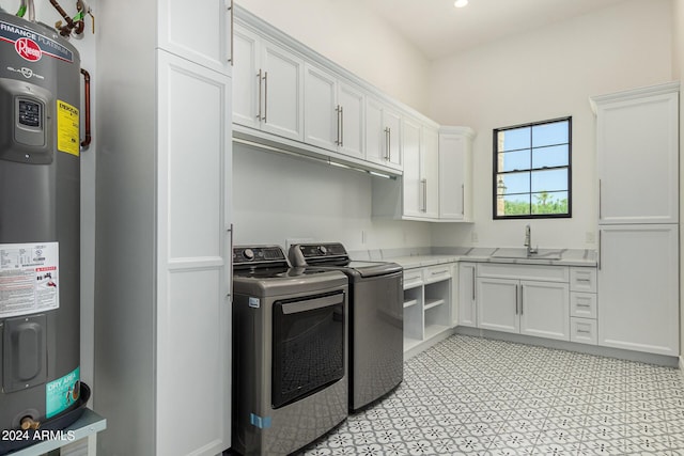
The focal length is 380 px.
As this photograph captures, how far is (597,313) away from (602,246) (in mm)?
629

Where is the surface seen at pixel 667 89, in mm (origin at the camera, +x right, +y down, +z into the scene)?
(2793, -1192, 3279)

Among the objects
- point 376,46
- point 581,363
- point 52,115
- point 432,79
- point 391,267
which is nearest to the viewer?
point 52,115

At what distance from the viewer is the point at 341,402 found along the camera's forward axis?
7.29ft

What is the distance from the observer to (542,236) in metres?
4.35

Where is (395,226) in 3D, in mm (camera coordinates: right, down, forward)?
(617, -12, 4367)

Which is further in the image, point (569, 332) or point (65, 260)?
point (569, 332)

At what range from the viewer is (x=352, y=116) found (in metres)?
3.10

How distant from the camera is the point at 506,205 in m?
4.64

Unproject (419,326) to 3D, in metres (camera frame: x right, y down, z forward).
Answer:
(0.73, 0.92, 3.58)

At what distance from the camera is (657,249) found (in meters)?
3.30

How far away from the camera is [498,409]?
2451 millimetres

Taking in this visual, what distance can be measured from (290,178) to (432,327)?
7.52ft

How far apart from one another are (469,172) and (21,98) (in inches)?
174

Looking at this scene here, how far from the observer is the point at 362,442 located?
2.09m

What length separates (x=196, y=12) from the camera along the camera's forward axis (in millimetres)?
1682

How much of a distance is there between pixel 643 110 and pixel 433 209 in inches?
81.2

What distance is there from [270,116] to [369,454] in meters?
1.99

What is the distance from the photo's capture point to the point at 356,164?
3258mm

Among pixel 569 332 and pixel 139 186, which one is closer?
pixel 139 186

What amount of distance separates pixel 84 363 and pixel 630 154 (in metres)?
4.31

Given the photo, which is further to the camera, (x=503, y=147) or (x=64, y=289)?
(x=503, y=147)

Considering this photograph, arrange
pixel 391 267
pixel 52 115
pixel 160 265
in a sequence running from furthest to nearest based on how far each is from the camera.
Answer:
pixel 391 267
pixel 160 265
pixel 52 115
